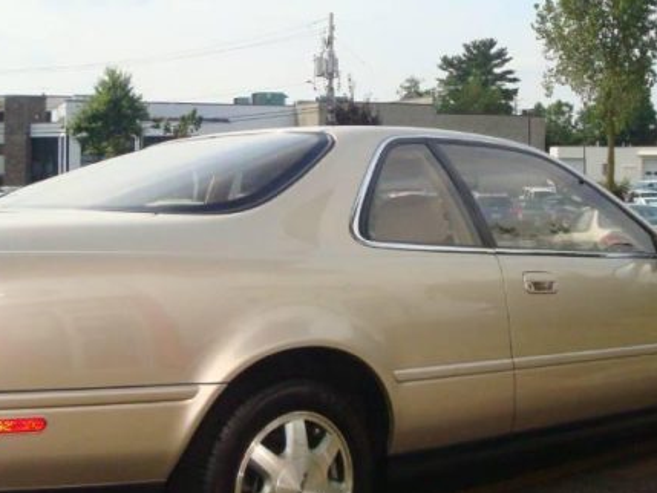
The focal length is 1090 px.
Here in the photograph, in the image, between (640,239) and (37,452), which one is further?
(640,239)

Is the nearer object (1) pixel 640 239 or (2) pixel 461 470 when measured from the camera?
(2) pixel 461 470

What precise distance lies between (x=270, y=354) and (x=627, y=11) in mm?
41010

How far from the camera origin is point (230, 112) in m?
70.7

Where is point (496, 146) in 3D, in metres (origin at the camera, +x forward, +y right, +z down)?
(4.63, 0.71, -0.43)

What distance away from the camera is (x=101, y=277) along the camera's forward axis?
126 inches

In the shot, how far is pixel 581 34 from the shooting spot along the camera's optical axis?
4246 centimetres

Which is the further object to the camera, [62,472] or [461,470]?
[461,470]

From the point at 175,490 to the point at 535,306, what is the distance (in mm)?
1640

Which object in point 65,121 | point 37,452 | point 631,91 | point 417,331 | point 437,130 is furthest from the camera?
point 65,121

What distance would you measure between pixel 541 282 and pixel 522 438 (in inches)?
23.9

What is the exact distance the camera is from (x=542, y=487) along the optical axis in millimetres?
4898

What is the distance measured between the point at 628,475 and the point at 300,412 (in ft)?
7.41

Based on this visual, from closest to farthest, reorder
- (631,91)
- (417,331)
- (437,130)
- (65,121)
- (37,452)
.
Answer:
(37,452)
(417,331)
(437,130)
(631,91)
(65,121)

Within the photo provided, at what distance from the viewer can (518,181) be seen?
4.61 m

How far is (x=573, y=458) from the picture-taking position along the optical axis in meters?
5.40

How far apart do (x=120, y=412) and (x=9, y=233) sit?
0.62m

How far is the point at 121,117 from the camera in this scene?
180ft

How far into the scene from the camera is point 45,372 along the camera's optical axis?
3.07 meters

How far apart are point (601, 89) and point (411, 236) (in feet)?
133

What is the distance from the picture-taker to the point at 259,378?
3461mm

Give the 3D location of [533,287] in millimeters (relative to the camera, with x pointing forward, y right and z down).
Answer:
(4271, 793, 156)

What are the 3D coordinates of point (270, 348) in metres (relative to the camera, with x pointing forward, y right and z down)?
(3.40, -0.18, 0.32)
